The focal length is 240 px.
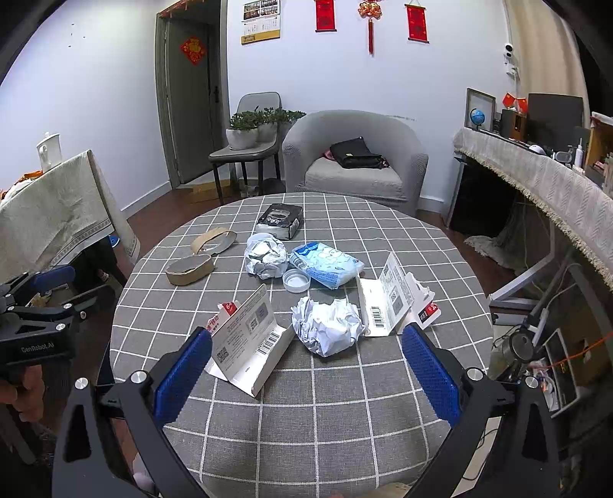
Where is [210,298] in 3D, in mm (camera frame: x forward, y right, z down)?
(246, -107, 45)

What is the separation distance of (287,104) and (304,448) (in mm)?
1822

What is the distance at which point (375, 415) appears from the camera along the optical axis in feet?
0.474

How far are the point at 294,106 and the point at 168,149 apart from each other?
4.694ft

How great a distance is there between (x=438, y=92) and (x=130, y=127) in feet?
8.146

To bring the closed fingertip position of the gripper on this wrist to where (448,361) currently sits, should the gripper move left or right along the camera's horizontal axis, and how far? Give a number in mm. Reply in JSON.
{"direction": "right", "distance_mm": 53}

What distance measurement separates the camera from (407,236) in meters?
0.344

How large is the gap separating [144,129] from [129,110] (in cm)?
27.5

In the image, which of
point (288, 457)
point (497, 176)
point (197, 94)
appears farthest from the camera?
point (197, 94)

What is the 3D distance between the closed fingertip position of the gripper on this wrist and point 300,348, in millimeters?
82

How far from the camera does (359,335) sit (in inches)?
7.35

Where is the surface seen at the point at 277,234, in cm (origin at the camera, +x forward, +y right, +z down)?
(33.4, -4.1, -3.4)

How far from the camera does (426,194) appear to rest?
61.43 inches

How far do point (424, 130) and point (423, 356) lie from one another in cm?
170.3

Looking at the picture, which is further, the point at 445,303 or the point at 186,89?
the point at 186,89

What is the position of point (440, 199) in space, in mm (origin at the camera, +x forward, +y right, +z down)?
(1541, 1024, -453)

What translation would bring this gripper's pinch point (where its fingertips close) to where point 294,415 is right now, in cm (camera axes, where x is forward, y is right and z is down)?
(1.9, -1.0, 8.1)

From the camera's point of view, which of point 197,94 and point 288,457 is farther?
point 197,94

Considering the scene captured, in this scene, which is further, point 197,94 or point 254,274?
point 197,94

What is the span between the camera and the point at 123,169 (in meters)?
1.507

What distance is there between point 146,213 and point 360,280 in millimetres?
2122

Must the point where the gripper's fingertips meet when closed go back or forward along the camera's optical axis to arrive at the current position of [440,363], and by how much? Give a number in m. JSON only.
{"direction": "back", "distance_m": 0.058}

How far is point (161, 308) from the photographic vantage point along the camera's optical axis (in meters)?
0.230

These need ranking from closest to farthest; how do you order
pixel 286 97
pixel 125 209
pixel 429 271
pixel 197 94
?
pixel 429 271 → pixel 286 97 → pixel 125 209 → pixel 197 94

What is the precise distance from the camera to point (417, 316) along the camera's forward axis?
21.3cm

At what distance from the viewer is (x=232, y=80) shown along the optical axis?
139.1cm

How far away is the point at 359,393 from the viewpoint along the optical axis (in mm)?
161
